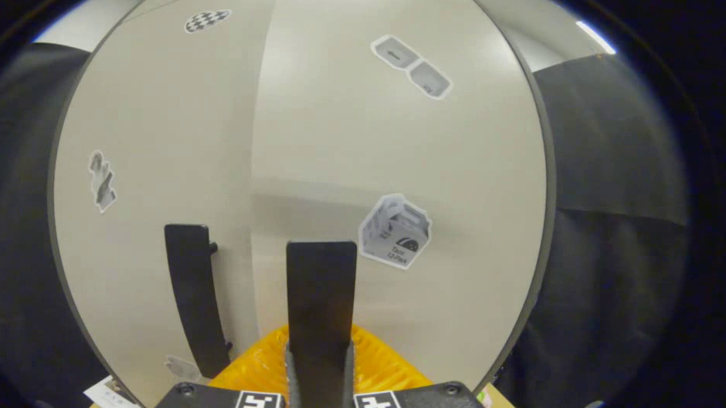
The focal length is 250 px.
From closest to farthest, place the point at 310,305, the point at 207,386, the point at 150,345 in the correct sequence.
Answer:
the point at 207,386
the point at 310,305
the point at 150,345

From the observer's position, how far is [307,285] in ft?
0.330

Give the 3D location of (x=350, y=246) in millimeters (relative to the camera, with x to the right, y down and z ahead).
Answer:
(-5, 21, 106)

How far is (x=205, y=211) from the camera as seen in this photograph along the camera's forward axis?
5.87 inches

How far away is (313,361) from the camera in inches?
3.88

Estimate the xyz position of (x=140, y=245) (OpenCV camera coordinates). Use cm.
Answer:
(-17.5, 3.2, 13.4)

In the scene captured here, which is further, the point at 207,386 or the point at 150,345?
the point at 150,345

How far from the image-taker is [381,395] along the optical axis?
0.192 feet

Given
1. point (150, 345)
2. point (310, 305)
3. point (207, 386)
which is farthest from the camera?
point (150, 345)

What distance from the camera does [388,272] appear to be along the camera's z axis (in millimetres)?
163

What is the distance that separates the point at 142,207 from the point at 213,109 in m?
0.103

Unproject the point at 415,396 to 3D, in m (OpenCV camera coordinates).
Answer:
(0.022, 0.070, 0.057)

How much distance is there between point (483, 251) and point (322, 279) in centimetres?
14.1

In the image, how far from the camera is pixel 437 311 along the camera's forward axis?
17.6 cm

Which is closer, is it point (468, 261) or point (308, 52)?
point (308, 52)

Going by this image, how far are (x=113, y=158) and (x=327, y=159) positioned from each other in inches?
7.33

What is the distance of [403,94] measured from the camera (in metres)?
0.157

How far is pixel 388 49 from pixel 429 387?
0.729ft

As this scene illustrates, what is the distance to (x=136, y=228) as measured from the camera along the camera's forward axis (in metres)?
0.133

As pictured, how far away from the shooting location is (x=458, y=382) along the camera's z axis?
0.062 metres

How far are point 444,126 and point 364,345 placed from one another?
166 millimetres

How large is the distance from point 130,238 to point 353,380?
0.201m
